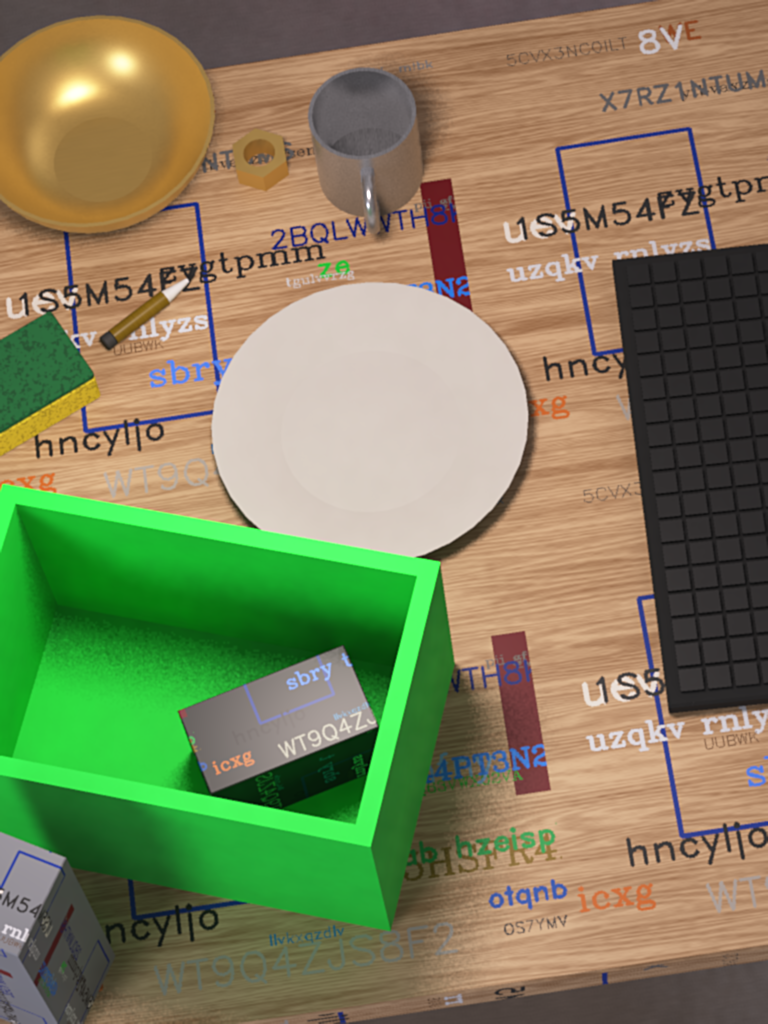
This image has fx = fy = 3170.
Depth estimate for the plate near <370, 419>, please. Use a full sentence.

The plate near <370, 419> is at a depth of 2.30 m.

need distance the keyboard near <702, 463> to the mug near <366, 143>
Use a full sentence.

The Euclidean distance from the keyboard near <702, 463> to the mug near <366, 143> measures 0.37 m.

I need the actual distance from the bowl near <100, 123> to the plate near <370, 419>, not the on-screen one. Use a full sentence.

As the crow flies, the bowl near <100, 123> to the plate near <370, 419> is 0.34 m.

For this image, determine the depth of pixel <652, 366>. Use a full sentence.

Pixel <652, 366> has a depth from the camera of 2.29 m.

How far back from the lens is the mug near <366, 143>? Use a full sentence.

In camera coordinates, the mug near <366, 143> has a depth of 2.40 m.

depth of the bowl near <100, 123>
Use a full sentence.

The bowl near <100, 123> sits 2.43 m from the camera.

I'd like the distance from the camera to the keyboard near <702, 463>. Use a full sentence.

The z-distance from the camera to the keyboard near <702, 463> is 2.26 m.

